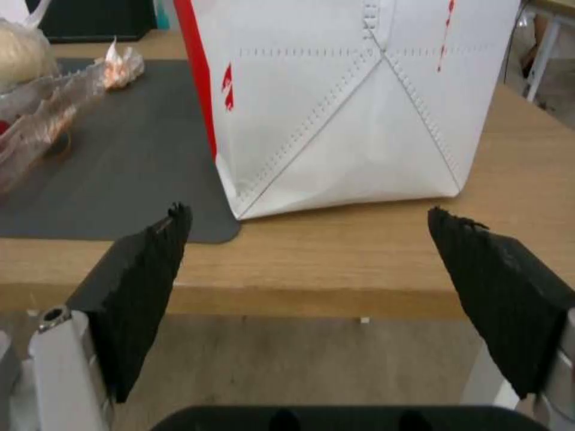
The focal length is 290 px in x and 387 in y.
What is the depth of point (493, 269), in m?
0.092
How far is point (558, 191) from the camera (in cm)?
27.9
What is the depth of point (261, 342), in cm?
102.2
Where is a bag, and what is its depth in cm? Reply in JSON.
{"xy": [348, 108], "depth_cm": 20.4}
